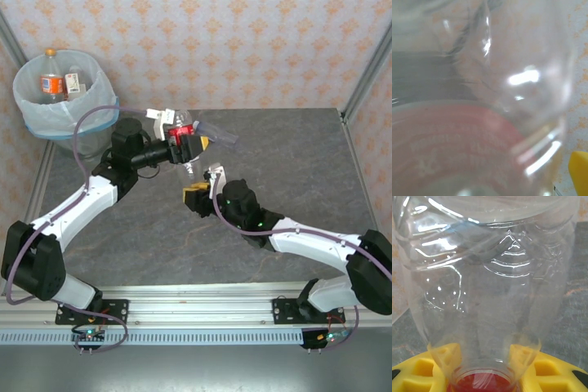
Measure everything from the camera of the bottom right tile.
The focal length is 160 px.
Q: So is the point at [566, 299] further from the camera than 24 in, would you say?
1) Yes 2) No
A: 2) No
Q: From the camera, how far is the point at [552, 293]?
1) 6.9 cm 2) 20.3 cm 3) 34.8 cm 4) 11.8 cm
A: 3) 34.8 cm
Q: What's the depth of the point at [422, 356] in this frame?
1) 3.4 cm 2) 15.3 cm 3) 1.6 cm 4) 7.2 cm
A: 4) 7.2 cm
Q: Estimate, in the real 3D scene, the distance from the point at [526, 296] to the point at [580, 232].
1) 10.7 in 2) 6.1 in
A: 1) 10.7 in
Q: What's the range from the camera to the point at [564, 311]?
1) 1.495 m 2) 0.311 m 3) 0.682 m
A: 2) 0.311 m
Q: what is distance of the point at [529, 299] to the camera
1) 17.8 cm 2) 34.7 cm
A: 2) 34.7 cm
